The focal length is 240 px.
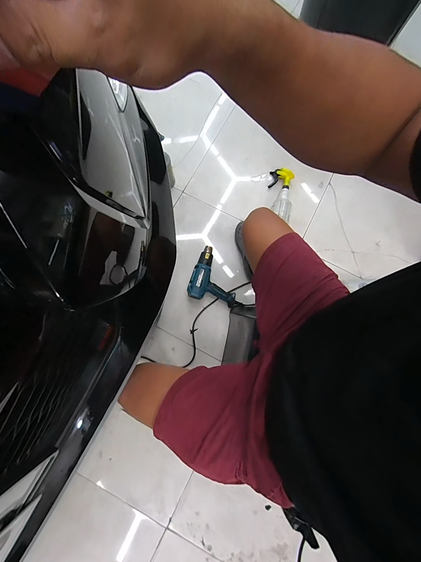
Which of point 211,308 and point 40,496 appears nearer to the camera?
point 40,496

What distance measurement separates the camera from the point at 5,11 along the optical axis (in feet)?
0.324

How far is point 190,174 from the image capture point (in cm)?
112.9

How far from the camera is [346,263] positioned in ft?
3.502

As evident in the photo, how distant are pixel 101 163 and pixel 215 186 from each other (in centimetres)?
84.3

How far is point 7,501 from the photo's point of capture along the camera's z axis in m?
0.261

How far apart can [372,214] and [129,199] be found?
3.316ft

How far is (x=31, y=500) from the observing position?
292mm

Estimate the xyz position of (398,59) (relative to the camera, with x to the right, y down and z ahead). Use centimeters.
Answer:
(16.1, -18.9, 20.7)

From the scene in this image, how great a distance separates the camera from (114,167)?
39.2 centimetres

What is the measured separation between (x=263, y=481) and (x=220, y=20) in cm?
55.7

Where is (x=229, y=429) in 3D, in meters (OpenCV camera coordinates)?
(0.035, 0.279, 0.455)

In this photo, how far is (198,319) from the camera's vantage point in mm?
1019

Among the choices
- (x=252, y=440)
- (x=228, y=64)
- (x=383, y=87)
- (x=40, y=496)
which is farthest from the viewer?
(x=252, y=440)

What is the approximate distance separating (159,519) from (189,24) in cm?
125.0

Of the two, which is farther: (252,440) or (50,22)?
(252,440)

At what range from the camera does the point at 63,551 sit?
83.9cm

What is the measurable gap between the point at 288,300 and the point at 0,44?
0.515m

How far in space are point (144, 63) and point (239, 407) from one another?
0.507m

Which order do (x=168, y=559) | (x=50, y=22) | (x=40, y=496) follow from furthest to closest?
(x=168, y=559), (x=40, y=496), (x=50, y=22)

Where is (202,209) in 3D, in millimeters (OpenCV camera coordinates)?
(-38, -333, 1122)

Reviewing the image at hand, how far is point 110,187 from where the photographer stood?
410mm

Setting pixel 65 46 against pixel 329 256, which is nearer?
pixel 65 46
